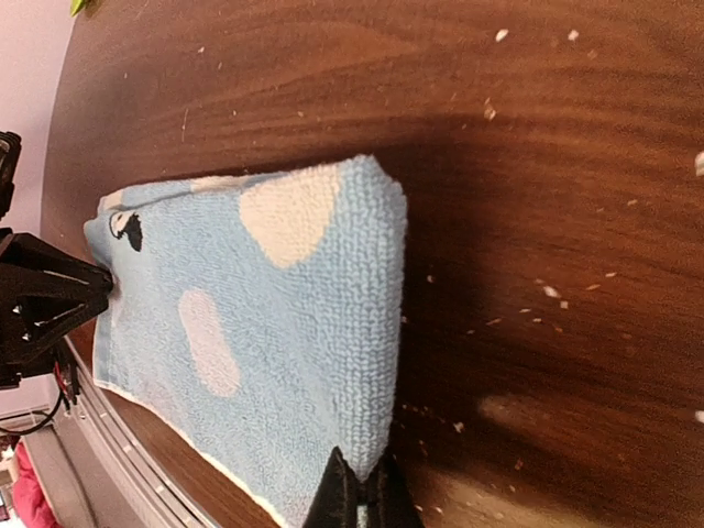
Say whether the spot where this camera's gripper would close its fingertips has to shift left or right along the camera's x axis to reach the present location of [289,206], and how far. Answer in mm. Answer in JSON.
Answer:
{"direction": "left", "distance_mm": 21}

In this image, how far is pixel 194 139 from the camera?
17.3 centimetres

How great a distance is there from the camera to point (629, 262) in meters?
0.078

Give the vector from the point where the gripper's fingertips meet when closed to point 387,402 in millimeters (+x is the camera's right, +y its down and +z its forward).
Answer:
(6, -19, -1)

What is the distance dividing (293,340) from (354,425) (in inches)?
1.37

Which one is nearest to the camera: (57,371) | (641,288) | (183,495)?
(641,288)

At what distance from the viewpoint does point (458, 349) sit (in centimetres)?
10.5

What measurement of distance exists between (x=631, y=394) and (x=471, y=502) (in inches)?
2.47

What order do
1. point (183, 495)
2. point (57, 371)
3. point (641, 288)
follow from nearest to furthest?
point (641, 288) → point (183, 495) → point (57, 371)

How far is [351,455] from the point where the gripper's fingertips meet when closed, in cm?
0.9

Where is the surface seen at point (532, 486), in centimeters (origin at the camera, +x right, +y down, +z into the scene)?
(5.4, 6.9, 9.2)

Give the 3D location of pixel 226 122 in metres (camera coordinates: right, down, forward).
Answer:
(-0.061, -0.065, 0.158)

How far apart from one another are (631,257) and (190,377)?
0.603 feet

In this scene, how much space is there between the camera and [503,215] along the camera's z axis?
9.6 centimetres

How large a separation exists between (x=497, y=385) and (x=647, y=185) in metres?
0.069

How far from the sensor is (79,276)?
20.8 centimetres

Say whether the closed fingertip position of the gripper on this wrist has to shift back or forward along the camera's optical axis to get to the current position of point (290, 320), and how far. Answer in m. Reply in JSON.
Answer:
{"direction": "forward", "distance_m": 0.020}

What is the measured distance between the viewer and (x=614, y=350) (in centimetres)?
8.0

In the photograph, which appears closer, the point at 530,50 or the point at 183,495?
the point at 530,50

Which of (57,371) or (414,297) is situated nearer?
(414,297)

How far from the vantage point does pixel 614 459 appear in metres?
0.078

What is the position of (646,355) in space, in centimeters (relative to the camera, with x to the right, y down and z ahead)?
(7.5, 2.5, 7.5)

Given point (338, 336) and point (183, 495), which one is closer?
point (338, 336)

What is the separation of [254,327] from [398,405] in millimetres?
56

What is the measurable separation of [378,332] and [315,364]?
0.079 ft

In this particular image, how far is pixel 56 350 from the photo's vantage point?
1.238 feet

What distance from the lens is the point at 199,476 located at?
0.197 m
